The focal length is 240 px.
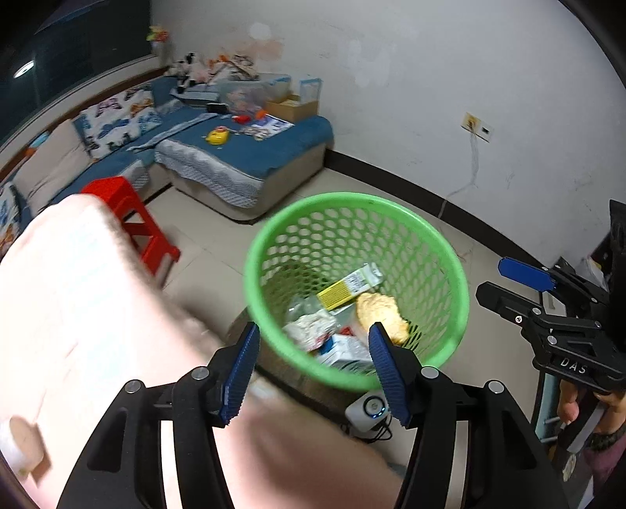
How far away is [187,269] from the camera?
0.988m

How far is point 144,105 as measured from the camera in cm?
116.1

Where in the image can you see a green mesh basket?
(391,208)

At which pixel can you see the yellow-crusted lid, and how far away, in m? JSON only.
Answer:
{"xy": [382, 313], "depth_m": 0.377}

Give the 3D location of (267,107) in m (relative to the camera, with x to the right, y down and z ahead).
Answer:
(-0.261, -0.919, 1.168)

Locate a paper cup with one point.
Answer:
[18,446]

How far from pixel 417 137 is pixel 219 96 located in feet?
4.211

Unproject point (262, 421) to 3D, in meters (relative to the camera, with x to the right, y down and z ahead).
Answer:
(-0.035, 0.109, 0.141)

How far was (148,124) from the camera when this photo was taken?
1.199m

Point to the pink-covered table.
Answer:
(71, 298)

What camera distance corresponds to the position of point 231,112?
1.242 m

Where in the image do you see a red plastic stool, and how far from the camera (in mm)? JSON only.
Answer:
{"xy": [133, 227], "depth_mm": 878}

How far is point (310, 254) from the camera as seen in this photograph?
39.5cm

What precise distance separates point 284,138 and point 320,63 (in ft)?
1.903

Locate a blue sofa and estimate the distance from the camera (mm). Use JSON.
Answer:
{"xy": [235, 157], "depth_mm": 933}

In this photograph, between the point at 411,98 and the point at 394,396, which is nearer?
the point at 394,396

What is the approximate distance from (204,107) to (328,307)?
175.6 cm

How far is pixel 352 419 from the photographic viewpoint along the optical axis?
350 mm

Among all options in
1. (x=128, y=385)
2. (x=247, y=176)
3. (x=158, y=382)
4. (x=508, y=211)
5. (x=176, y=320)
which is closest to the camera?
(x=128, y=385)

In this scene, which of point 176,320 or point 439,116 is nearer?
point 176,320

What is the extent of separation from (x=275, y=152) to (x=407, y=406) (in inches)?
43.17

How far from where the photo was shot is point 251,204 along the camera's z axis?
3.368 ft

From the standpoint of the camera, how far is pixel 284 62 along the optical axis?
3.633 ft
